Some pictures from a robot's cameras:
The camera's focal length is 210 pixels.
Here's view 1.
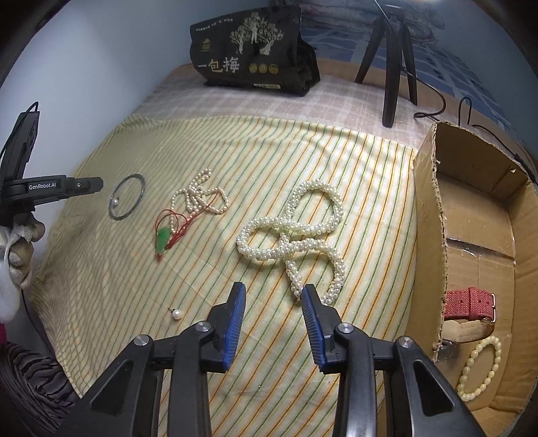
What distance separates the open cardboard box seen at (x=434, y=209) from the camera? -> 10.1 centimeters
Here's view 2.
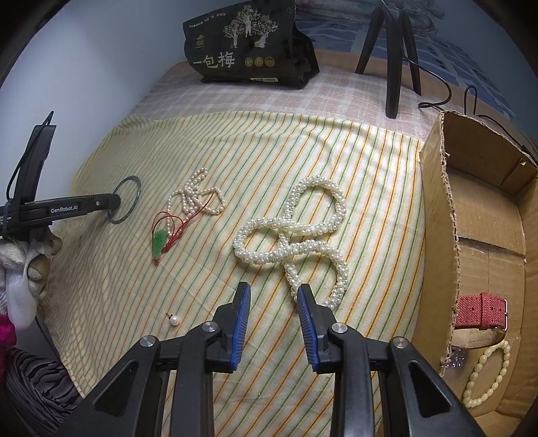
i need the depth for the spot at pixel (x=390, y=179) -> 15.8 centimeters
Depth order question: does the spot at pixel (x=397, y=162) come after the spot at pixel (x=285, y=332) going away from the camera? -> yes
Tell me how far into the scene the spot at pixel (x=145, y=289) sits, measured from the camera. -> 17.1 centimeters
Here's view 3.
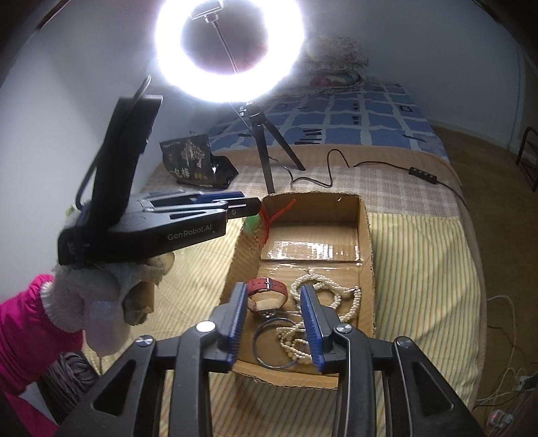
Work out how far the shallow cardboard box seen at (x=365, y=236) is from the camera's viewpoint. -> 26.5 centimeters
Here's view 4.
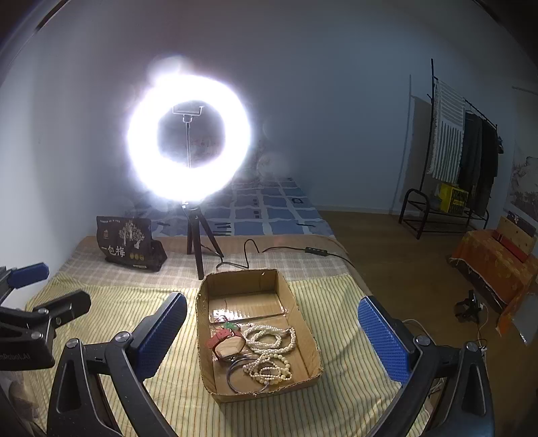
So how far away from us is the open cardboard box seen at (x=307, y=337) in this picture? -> 31.0 centimeters
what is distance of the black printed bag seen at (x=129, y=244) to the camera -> 48.4 centimeters
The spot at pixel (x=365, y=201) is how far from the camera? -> 192.8 centimeters
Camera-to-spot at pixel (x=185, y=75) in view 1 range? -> 38.8 centimeters
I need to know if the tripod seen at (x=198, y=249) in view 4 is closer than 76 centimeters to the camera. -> yes
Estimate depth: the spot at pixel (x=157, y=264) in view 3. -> 13.7 centimeters
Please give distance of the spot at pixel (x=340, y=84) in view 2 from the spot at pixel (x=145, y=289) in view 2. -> 35.8 centimeters
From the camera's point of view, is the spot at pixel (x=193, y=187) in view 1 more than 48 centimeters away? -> no
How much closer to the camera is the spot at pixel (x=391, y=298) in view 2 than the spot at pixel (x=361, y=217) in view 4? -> 174.8 centimeters
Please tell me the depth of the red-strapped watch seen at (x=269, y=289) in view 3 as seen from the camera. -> 24.2 centimeters
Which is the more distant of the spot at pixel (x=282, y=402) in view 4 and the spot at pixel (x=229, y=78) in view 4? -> the spot at pixel (x=229, y=78) in view 4
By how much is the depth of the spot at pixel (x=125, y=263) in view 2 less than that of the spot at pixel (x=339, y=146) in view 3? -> 31.0 centimeters
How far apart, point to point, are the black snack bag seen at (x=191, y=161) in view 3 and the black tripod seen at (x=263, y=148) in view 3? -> 20.8 centimeters
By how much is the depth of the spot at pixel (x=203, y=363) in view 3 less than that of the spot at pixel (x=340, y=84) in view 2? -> 17.1 centimeters
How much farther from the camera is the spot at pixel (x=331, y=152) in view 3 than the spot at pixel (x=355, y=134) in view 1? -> 29.1 centimeters
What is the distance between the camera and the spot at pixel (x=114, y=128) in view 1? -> 35.2 centimeters
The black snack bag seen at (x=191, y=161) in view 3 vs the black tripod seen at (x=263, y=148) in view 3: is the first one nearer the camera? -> no
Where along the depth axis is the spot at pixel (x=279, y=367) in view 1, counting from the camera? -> 13.0 centimeters
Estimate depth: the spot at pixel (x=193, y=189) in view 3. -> 54.8 centimeters
